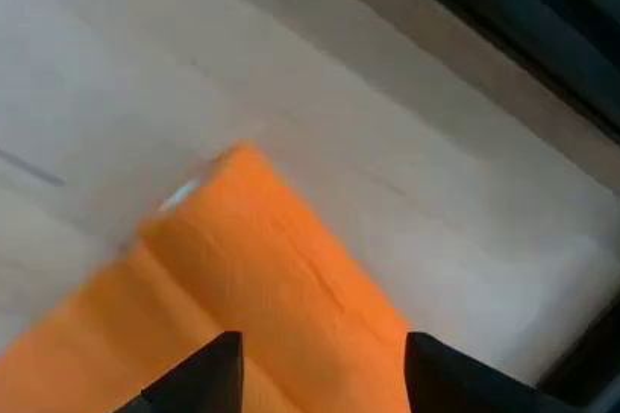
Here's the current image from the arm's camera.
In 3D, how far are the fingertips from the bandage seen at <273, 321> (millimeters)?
25 mm.

